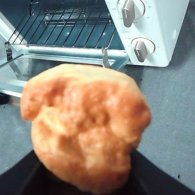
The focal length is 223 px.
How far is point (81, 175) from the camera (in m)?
0.073
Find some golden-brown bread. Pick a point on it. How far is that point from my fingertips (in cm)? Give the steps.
Where the fingertips would meet: pixel (84, 140), depth ≈ 12.3 cm
Golden-brown bread: pixel (86, 122), depth ≈ 7.5 cm
Forward = object depth - fingertip depth = 7.5 - 12.3 = -4.8 cm
Right of the fingertips ≈ 0.0 cm
Down from the fingertips ≈ -1.8 cm
Straight-line distance = √(forward² + right² + down²) = √((-4.8)² + 0.0² + (-1.8)²) = 5.1 cm
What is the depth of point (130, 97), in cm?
7.6
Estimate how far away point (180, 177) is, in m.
0.300
